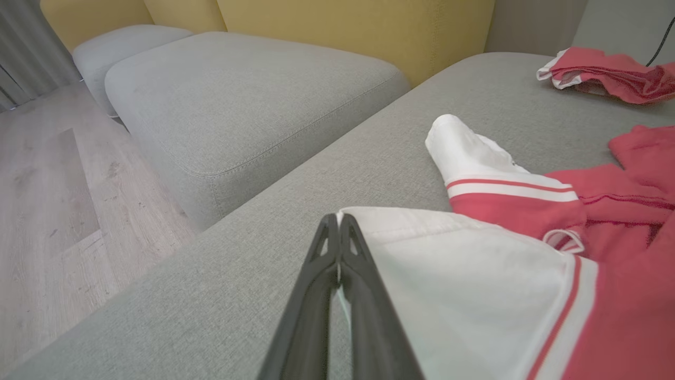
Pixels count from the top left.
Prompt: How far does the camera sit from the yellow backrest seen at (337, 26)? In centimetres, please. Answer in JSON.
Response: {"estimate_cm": 72.8}

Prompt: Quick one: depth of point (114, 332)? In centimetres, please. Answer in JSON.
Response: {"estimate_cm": 20.4}

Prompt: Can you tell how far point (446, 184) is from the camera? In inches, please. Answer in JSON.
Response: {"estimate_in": 8.6}

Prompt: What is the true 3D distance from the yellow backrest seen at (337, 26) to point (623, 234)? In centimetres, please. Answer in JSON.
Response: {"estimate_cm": 79.2}

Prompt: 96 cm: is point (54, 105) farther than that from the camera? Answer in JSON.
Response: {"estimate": true}

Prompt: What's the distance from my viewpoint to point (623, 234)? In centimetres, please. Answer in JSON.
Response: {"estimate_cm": 16.9}

